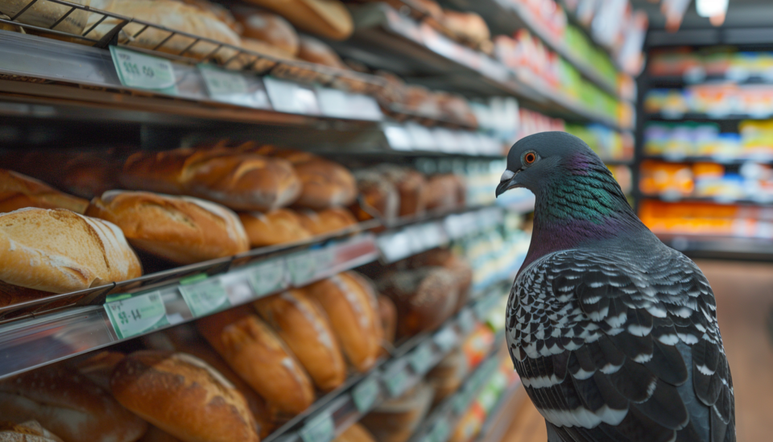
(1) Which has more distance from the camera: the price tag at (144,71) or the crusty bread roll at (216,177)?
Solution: crusty bread roll
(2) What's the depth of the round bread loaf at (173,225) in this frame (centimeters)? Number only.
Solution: 70.2
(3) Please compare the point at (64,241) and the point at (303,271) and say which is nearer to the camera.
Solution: point at (64,241)
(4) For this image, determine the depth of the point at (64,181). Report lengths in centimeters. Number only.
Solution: 69.0
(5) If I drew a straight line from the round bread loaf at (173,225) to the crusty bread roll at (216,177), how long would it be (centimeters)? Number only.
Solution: 11.5
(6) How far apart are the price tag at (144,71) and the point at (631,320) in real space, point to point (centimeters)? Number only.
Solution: 49.9
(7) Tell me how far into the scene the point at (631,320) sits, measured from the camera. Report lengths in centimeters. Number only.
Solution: 51.7
